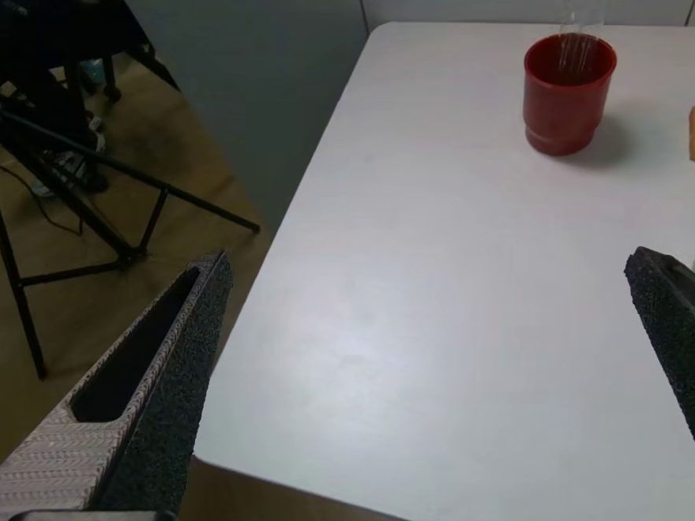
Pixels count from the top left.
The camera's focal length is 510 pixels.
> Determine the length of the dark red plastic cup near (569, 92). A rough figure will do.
Somewhere around 12 centimeters.
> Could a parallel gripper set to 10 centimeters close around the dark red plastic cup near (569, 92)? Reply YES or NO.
YES
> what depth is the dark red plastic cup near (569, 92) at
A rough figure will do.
The dark red plastic cup near (569, 92) sits about 45 centimeters away.
